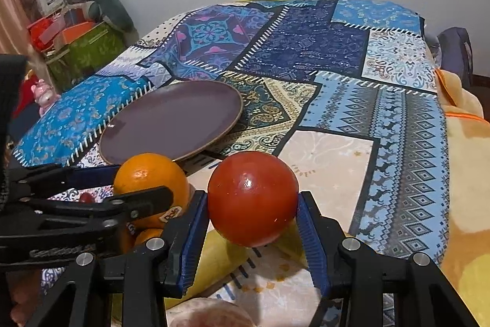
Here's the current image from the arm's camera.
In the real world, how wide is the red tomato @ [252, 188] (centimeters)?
4.2 cm
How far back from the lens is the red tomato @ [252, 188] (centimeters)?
10.5 cm
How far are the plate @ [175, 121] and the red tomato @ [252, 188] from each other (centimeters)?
24.1 cm
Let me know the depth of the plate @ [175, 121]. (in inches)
12.5 in
